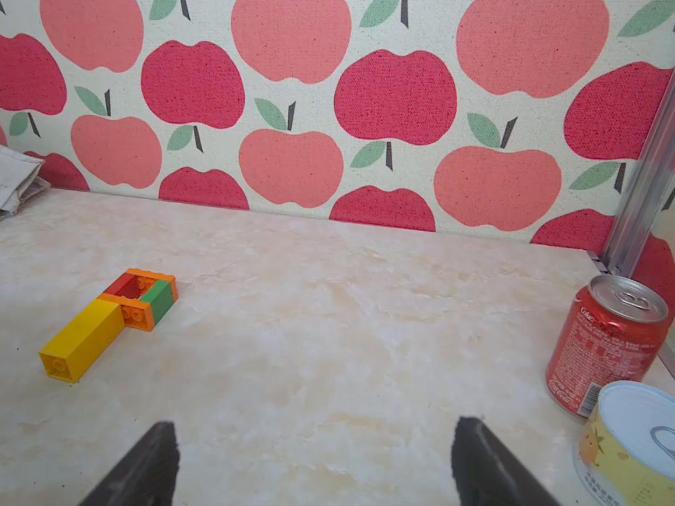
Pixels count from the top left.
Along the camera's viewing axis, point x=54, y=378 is 38 centimetres out.
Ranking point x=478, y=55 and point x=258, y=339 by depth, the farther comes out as point x=478, y=55.
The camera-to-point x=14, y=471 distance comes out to 31 centimetres.
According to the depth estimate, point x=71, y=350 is 37 centimetres from the camera.
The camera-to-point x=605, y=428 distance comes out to 32 centimetres.
